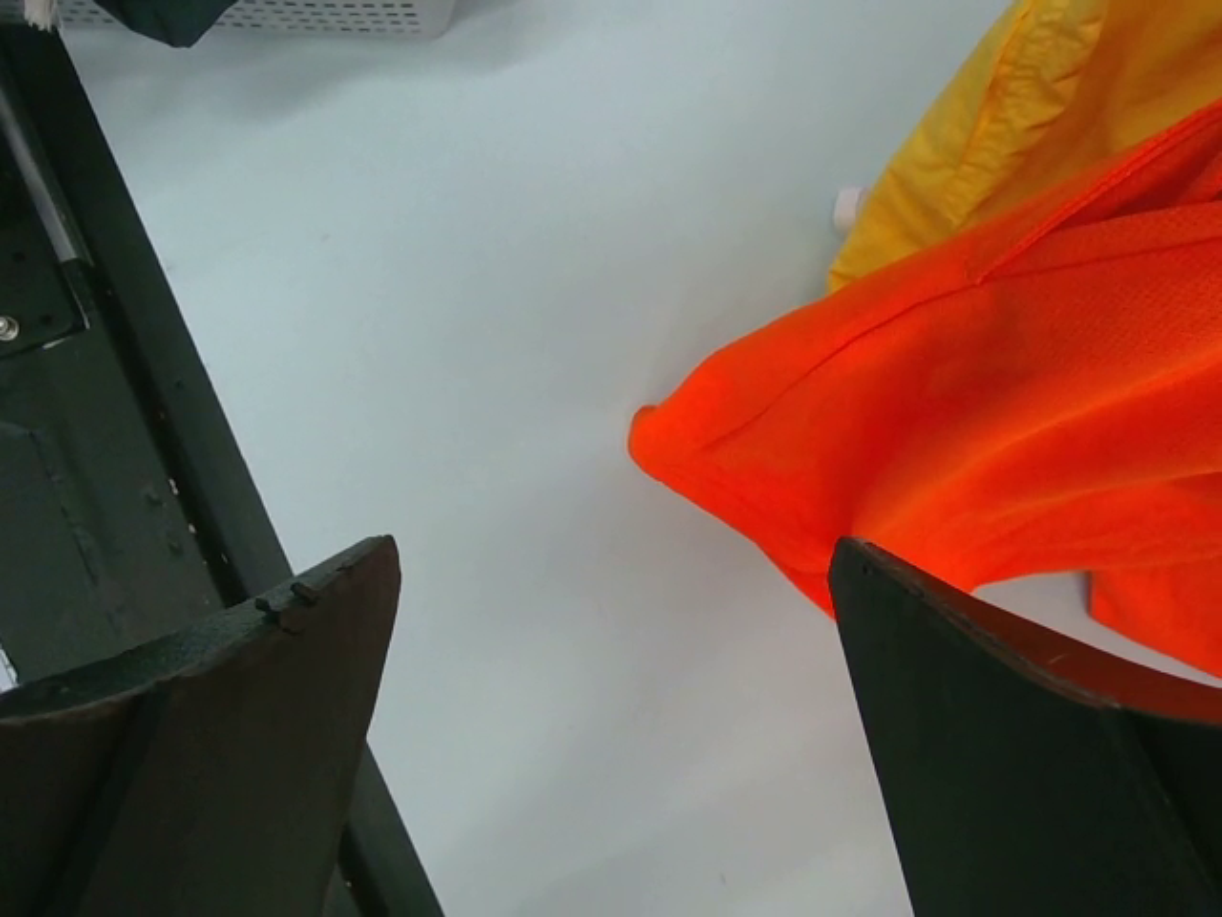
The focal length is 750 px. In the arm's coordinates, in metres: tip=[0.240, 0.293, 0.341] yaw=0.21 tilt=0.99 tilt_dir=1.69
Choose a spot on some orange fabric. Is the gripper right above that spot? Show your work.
Orange fabric: at (995, 409)
Where the gripper would land: (546, 541)
Offset right in the image ≈ 0.133 m
Offset up in the image ≈ 0.042 m
Image right, in the arm's axes = (cos(yaw), sin(yaw)) = (cos(0.21), sin(0.21)) = (0.978, 0.208)
Image up, in the arm's axes = (-sin(yaw), cos(yaw)) = (-0.208, 0.978)
Move = offset right × image right + offset up × image up = 0.133 × (0.978, 0.208) + 0.042 × (-0.208, 0.978) = (0.121, 0.069) m
New position = tip + move = (0.240, 0.293) + (0.121, 0.069) = (0.361, 0.362) m
Length of the move = √(0.121² + 0.069²) = 0.139 m
Lined up (within 0.02 m)? 0.139 ≥ 0.02, so no
